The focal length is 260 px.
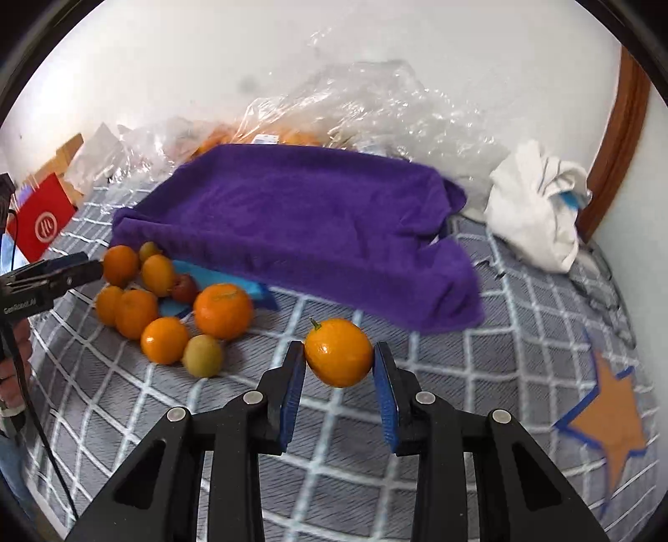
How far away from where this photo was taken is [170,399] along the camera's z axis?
130 mm

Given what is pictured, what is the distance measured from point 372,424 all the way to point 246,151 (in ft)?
1.21

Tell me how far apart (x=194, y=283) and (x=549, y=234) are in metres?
0.33

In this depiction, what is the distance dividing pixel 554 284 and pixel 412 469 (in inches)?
9.79

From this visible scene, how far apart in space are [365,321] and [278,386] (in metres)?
0.11

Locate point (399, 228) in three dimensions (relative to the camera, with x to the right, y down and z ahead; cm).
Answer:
(5.9, -5.4, 24.0)

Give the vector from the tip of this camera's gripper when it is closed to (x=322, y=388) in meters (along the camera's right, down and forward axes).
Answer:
(-0.011, 0.027, 0.018)

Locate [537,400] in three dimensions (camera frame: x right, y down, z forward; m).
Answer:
(0.143, 0.084, 0.131)

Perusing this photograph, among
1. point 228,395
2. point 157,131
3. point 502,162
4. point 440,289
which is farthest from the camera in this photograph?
point 157,131

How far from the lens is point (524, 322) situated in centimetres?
17.7

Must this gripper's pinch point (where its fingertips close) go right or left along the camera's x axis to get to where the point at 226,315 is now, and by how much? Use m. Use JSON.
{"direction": "left", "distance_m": 0.073}

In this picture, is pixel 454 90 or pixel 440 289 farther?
pixel 454 90

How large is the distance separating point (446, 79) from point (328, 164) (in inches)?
10.24

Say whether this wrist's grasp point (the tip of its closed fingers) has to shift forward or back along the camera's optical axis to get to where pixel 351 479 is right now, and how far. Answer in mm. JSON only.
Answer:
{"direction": "back", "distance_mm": 19}

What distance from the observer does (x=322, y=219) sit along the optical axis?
0.25 metres

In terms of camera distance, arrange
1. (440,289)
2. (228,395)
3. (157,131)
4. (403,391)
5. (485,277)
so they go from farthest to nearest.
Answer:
(157,131), (485,277), (440,289), (228,395), (403,391)

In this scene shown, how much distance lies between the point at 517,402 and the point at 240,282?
22.9cm

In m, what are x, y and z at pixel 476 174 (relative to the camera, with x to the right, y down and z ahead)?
(0.219, -0.173, 0.339)

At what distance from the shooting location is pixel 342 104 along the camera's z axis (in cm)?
34.7

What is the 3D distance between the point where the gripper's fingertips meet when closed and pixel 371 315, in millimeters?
62

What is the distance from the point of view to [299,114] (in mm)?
364

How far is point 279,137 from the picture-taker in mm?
353

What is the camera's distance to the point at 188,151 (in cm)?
32.9

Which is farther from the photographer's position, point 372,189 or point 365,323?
point 372,189

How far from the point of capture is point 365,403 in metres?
0.14

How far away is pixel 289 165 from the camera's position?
32.3 cm

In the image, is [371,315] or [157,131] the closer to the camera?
[371,315]
